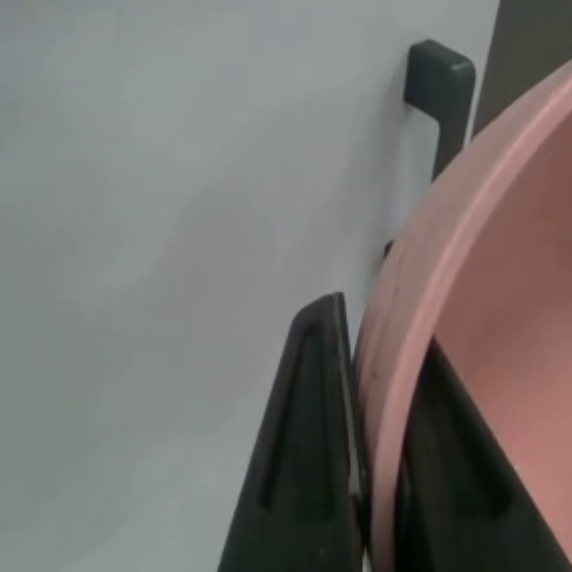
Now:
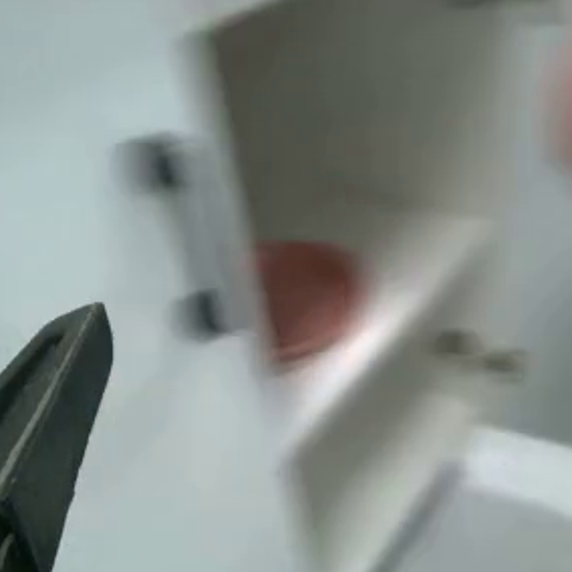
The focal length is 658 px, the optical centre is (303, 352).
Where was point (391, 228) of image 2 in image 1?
hidden
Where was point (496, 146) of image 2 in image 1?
out of view
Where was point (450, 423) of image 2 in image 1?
hidden
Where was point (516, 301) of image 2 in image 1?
out of view
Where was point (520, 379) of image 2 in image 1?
out of view
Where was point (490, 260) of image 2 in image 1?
out of view
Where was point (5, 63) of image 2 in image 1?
out of view
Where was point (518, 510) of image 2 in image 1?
out of view
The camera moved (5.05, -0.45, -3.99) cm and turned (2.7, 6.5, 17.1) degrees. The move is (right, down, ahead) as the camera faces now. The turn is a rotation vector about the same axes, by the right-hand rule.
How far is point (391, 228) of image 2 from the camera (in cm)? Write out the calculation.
Match in image 1: hidden, so can't triangulate
Depth by eye ≈ 72.6 cm
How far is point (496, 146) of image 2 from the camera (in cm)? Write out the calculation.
Match in image 1: out of view, so can't triangulate
Depth by eye ≈ 62.9 cm
